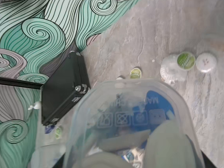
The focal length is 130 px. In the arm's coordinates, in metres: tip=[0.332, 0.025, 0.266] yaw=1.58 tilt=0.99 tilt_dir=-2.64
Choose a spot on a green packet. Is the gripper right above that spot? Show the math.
Green packet: at (135, 73)
Spot straight below the gripper: (202, 129)
Gap right in the image ≈ -0.176 m
Gap up in the image ≈ 0.153 m
Image right, in the arm's axes = (cos(yaw), sin(yaw)) = (cos(1.58), sin(1.58)) = (-0.009, 1.000)
Image up, in the arm's axes = (-sin(yaw), cos(yaw)) = (-1.000, -0.009)
Move = gap right * image right + gap up * image up = -0.176 * (-0.009, 1.000) + 0.153 * (-1.000, -0.009) = (-0.151, -0.177) m
Target = tip + move = (0.332, 0.025) + (-0.151, -0.177) = (0.181, -0.152) m
Distance to move = sqrt((-0.151)^2 + (-0.177)^2) = 0.233 m
Lined up (within 0.02 m)? 0.233 >= 0.02, so no
